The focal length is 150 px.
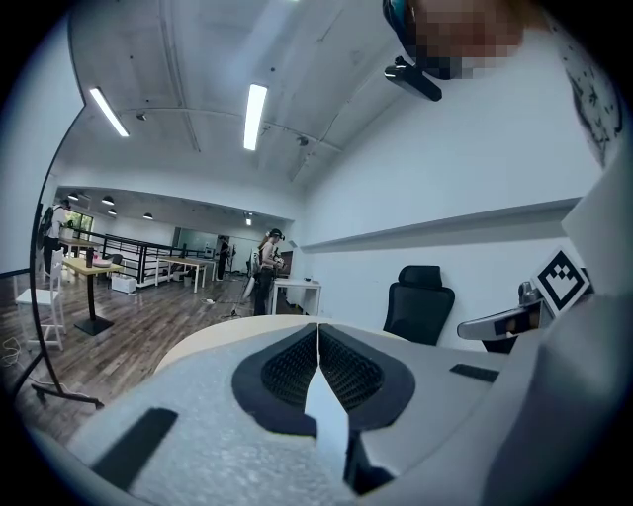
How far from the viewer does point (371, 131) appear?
1617mm

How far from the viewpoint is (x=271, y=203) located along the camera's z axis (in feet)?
11.00

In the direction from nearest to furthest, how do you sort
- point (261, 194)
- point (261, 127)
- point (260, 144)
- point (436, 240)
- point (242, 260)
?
point (436, 240) < point (261, 127) < point (260, 144) < point (261, 194) < point (242, 260)

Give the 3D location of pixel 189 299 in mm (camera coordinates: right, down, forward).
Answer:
(-2583, 1024, 2467)

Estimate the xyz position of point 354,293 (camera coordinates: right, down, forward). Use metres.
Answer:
(0.487, 0.526, 1.767)

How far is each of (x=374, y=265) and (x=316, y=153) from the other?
2.26 m

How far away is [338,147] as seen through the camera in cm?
226.4

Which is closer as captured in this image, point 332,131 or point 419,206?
point 419,206

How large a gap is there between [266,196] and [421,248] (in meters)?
3.26

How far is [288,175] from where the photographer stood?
3561 mm

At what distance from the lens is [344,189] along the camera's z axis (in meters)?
2.05

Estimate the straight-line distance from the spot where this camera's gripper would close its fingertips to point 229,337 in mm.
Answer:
613

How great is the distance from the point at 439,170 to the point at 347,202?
1195 millimetres

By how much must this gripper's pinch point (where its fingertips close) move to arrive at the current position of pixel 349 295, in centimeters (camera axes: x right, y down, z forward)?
(43.5, 53.1, 172.9)

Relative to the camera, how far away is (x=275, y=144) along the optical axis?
99.25 inches

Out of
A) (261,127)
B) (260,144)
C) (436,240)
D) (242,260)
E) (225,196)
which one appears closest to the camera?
(436,240)

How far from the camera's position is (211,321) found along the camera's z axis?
1.91 m

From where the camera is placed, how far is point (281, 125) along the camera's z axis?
1971 mm

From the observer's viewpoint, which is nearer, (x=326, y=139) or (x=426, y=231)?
(x=426, y=231)

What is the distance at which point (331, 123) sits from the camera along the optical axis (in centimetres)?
165.0

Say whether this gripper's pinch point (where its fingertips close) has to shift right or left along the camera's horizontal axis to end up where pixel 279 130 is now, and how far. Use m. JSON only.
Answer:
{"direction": "left", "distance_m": 0.592}

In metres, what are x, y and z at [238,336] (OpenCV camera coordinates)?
(-0.317, 0.360, 0.535)

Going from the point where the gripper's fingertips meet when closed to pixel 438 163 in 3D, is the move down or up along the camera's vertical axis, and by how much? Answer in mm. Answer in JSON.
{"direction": "up", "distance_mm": 725}

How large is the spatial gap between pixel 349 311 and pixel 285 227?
313.6 cm

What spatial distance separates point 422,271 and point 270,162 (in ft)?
11.71

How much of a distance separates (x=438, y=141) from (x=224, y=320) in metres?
3.40

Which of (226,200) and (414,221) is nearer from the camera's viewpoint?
(414,221)
